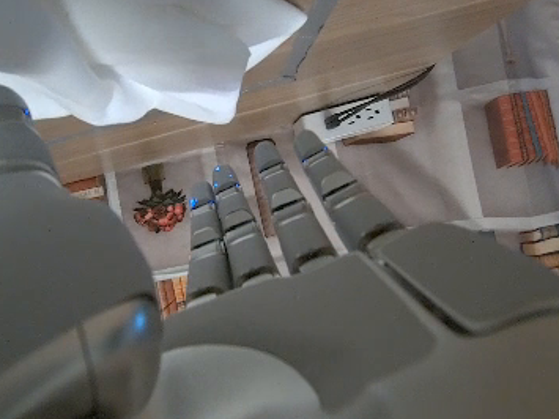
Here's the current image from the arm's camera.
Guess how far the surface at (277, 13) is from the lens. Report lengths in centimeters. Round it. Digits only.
19
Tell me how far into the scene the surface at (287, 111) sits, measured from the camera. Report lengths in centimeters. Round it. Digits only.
51
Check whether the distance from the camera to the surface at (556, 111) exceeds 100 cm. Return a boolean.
false
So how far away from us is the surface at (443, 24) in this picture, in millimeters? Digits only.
348
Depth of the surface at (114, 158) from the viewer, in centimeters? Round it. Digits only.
48
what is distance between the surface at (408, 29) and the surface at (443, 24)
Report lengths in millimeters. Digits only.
40
